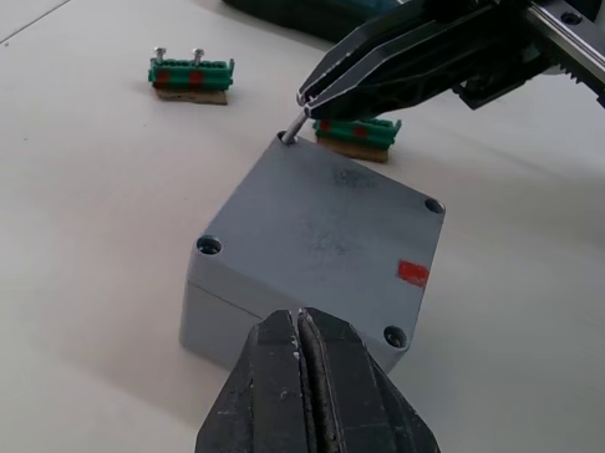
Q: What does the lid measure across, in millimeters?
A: 74
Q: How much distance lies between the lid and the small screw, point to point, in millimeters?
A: 47
